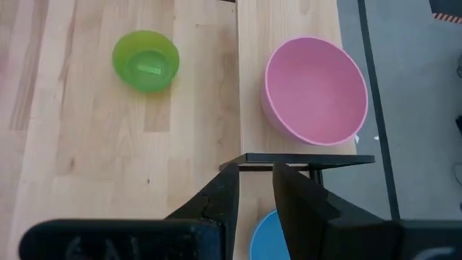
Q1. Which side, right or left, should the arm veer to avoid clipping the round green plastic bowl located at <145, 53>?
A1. Right

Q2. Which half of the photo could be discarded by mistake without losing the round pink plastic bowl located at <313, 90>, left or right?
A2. Left

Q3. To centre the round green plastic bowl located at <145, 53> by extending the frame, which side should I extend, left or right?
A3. Left

